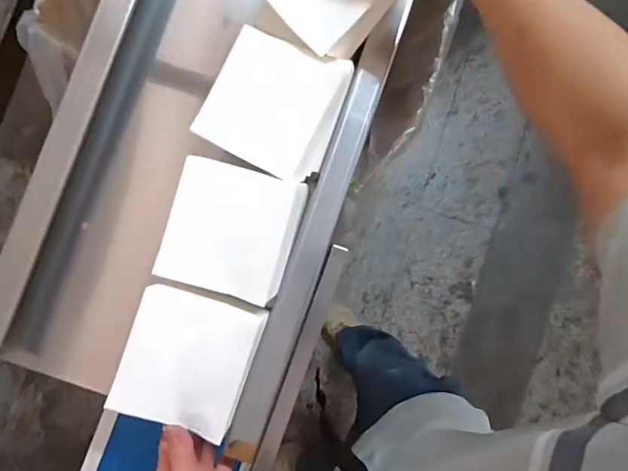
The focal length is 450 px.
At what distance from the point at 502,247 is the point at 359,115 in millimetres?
1219

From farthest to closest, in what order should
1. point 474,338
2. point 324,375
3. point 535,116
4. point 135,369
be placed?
point 474,338, point 324,375, point 135,369, point 535,116

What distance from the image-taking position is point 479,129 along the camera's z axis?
1439mm

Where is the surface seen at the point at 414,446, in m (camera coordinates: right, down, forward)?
(0.115, 0.241, 0.519)

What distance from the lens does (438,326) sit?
146.3cm

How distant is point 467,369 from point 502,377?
0.893ft

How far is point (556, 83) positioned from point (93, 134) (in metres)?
0.443

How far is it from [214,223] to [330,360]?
1100 millimetres

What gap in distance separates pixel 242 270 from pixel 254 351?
96 mm

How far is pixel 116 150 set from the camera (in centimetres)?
54.4

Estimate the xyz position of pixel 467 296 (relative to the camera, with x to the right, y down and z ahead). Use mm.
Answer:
(496, 198, 1463)

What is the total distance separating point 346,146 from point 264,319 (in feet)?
0.658

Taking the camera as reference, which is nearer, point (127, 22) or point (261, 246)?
point (261, 246)

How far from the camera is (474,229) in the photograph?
4.827ft

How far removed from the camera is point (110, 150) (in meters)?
0.531

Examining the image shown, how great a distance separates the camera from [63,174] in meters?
0.466

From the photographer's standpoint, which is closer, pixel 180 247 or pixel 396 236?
pixel 180 247

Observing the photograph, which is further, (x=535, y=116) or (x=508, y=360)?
(x=508, y=360)

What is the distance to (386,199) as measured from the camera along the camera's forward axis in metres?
1.466

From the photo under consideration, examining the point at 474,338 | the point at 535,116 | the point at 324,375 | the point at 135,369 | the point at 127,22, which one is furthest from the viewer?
the point at 474,338

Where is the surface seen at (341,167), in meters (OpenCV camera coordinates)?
(0.029, -0.072, 0.479)

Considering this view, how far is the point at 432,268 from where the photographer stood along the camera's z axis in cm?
147.5

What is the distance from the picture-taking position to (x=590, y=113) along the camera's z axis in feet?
1.056
